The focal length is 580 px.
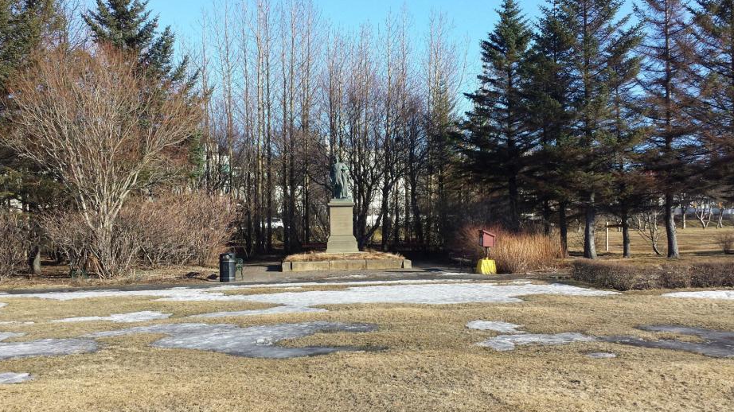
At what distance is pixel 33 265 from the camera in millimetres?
24041

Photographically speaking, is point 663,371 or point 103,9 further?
point 103,9

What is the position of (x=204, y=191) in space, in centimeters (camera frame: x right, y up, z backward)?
(-775, 70, -2747)

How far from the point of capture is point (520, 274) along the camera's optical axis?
19.9m

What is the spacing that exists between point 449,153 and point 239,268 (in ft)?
66.6

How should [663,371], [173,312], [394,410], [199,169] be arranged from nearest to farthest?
[394,410] → [663,371] → [173,312] → [199,169]

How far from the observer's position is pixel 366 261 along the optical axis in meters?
24.4

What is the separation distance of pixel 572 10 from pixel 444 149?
12.4 meters

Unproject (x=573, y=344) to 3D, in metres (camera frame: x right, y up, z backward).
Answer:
(2.86, -1.93, -8.06)

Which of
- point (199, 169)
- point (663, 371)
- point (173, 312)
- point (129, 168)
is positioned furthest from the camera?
point (199, 169)

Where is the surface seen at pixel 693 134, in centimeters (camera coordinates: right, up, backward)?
(1519, 331, -2733)

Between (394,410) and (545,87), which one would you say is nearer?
(394,410)

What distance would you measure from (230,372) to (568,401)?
366 cm

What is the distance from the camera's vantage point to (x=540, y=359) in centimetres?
706

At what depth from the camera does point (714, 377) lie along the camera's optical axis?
611cm

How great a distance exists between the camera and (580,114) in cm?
2782

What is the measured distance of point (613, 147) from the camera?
2710 centimetres

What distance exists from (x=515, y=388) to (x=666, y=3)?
1122 inches

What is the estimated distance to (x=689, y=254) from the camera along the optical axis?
30.6 m

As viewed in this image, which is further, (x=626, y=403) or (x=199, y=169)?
(x=199, y=169)

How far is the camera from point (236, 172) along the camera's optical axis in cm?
3892

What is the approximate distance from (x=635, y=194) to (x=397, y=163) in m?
14.7

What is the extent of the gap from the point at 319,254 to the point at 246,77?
746 inches
